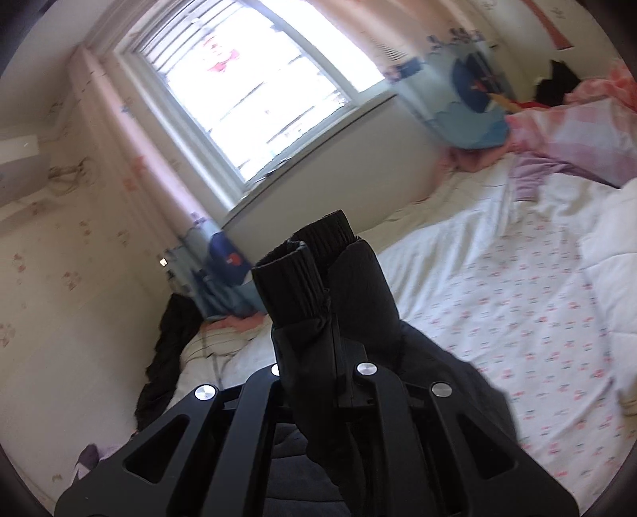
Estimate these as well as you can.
How far into the scene is pixel (205,234), counting from the camera, in mm? Leave out the unit.
861

Which of pixel (376,380) and pixel (174,247) is at the greater distance from the camera?
pixel (174,247)

If you measured straight from pixel (174,247) to pixel (237,136) with a ruler, what would you get, in mm? Leave out the unit.
580

How much distance separates the camera from pixel (165,214), in mm? Leave out the unit.
834

Has pixel (322,127) got more than 700 millimeters of space between it and the camera? Return a boolean.
True

Please determine how far apart pixel (165,214) and pixel (398,138) are. In mm, please. Leave out the unit.
947

Tell me how far into the scene pixel (237,136) sits, measured from the camera. In mm, please. Leave out the unit.
1006

